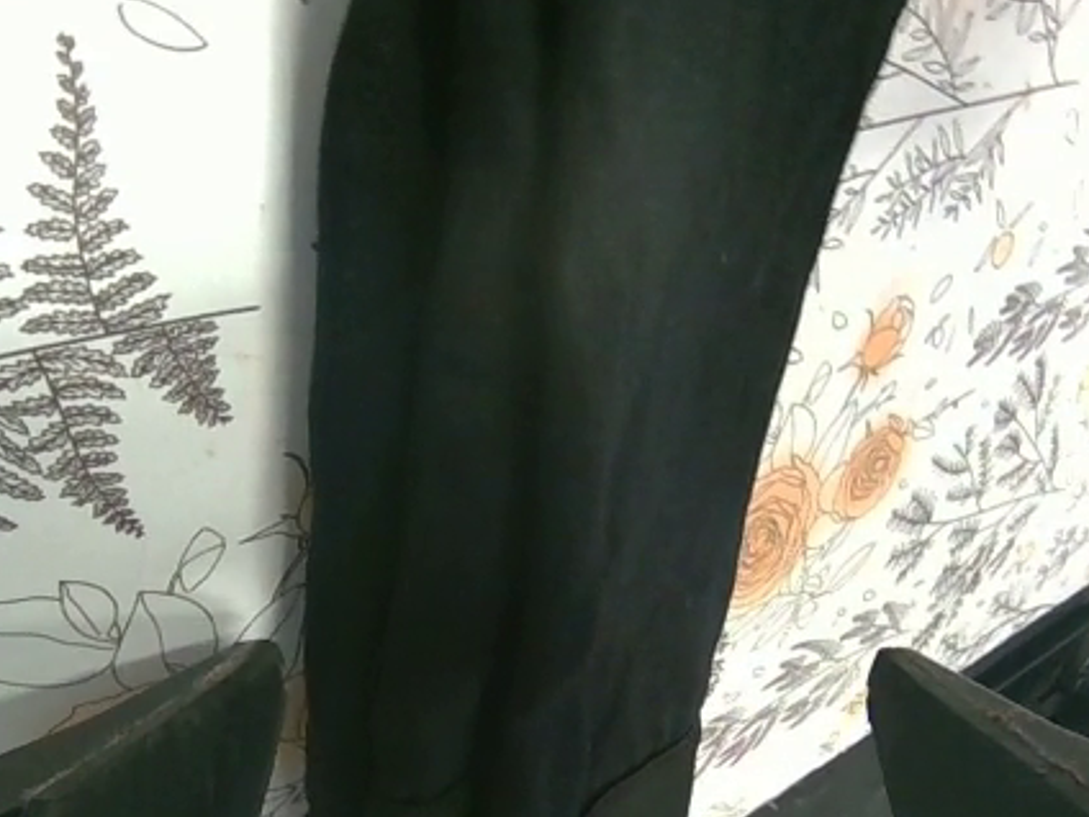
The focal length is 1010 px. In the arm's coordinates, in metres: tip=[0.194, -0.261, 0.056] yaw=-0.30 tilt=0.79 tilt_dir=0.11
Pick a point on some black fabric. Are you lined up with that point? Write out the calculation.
Black fabric: pixel (589, 122)
Where the gripper would land if it went straight down: (542, 647)
Offset right in the picture ≈ 0.015 m
Offset up in the picture ≈ 0.073 m
Picture right, in the arm's axes = (cos(yaw), sin(yaw)) = (cos(-0.30), sin(-0.30)) = (0.955, -0.296)
Picture up, in the arm's axes = (-sin(yaw), cos(yaw)) = (0.296, 0.955)
Move = offset right · picture right + offset up · picture up = 0.015 · (0.955, -0.296) + 0.073 · (0.296, 0.955) = (0.036, 0.065) m
Target = tip + move = (0.194, -0.261) + (0.036, 0.065) = (0.230, -0.196) m
Distance to move = √(0.036² + 0.065²) = 0.074 m
Lined up (within 0.02 m)? 0.074 ≥ 0.02, so no
